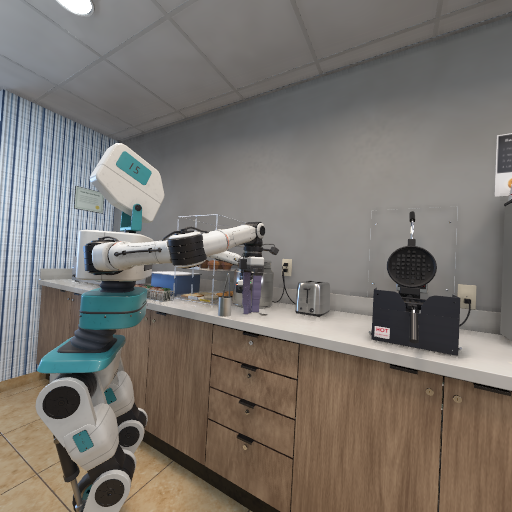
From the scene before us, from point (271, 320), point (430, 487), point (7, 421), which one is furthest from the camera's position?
point (7, 421)

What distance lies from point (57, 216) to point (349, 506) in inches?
114.89

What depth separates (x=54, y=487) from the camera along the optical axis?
1.24 m

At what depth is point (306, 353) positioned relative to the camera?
39.51 inches

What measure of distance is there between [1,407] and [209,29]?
9.585ft

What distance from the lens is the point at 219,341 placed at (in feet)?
4.01

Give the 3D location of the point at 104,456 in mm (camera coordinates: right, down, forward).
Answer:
(-492, 651, 803)

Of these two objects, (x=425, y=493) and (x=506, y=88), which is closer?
(x=425, y=493)

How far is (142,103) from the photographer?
2068 millimetres

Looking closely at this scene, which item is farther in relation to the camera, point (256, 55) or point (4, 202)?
point (4, 202)

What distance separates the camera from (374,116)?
1.48m

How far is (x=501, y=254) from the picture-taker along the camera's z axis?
1178 millimetres

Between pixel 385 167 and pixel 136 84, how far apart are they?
185.5cm

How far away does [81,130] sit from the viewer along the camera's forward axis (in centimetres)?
246.5

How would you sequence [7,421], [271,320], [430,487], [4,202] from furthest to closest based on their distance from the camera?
[4,202], [7,421], [271,320], [430,487]

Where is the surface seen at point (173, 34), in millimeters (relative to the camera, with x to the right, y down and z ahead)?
(-470, -1261, 1408)

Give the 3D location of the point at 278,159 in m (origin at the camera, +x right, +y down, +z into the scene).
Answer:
(0.163, -0.698, 1.789)

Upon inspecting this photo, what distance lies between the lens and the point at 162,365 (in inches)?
55.69

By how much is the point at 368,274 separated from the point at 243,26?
1.54 meters

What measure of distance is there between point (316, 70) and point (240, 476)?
2315 mm

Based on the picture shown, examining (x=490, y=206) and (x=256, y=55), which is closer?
(x=490, y=206)

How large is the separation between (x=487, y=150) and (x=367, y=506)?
1629 millimetres

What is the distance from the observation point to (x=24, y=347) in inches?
84.68
